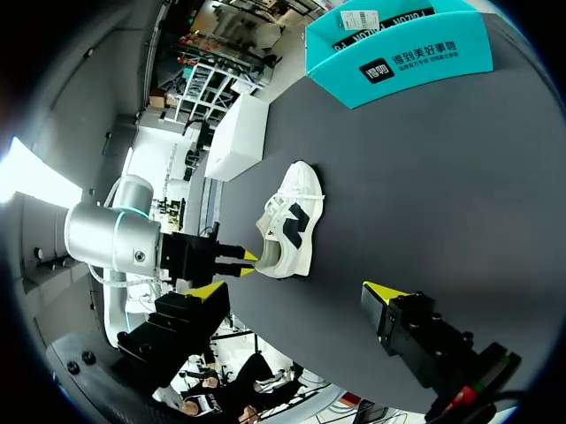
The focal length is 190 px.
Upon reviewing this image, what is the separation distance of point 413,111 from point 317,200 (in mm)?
299

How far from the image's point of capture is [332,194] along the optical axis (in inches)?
16.38

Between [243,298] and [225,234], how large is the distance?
1.217 feet

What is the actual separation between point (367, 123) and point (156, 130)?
213.50 inches

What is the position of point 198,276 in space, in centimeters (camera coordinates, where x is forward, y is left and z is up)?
(27.8, 16.7, -10.1)

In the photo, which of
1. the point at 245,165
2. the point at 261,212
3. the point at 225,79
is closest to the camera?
the point at 261,212

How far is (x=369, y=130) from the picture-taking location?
353 mm

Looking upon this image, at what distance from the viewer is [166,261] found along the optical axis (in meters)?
0.240

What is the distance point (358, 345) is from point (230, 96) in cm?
488.4

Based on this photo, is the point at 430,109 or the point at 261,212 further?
the point at 261,212

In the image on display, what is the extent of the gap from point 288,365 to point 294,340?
162.2 centimetres

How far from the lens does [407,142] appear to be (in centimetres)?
28.5

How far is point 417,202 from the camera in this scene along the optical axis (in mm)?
268

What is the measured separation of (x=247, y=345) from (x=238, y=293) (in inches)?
88.27

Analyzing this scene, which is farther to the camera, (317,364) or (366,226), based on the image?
(317,364)

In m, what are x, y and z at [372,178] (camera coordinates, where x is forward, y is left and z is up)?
(0.342, -0.153, 0.077)

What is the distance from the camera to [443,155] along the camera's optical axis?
230mm

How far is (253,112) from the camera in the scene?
675 millimetres

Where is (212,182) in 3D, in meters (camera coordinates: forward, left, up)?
(1.316, 0.639, 0.271)

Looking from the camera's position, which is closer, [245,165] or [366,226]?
[366,226]

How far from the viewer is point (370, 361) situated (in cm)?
27.3

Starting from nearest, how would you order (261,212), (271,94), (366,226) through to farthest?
(366,226) < (261,212) < (271,94)

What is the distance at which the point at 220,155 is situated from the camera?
0.694 m
